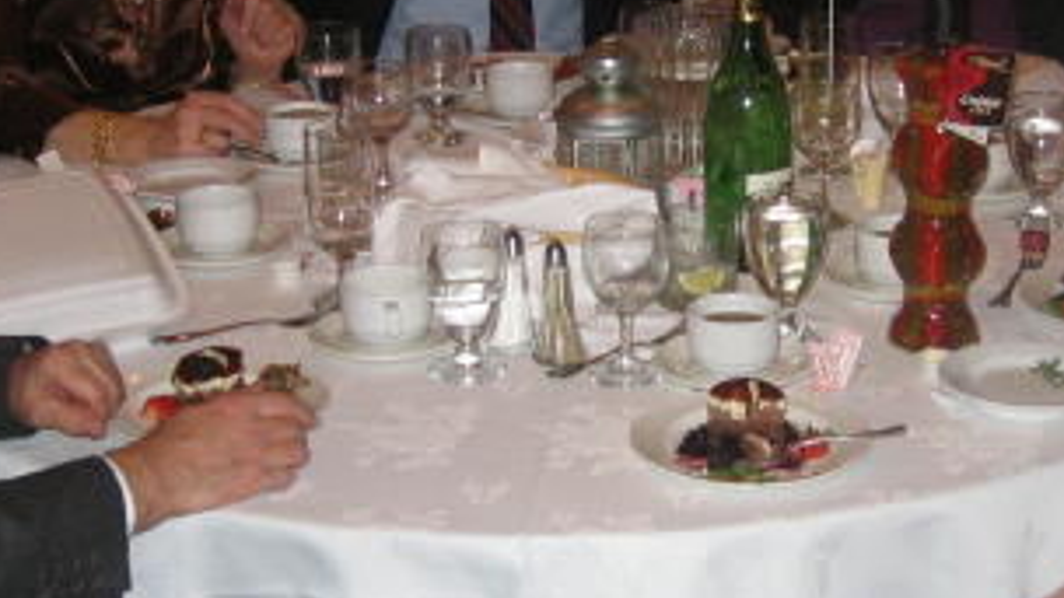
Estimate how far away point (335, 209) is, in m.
2.23
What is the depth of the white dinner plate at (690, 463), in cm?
186.6
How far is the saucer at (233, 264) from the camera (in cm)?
233.8
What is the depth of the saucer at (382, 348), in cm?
207.6
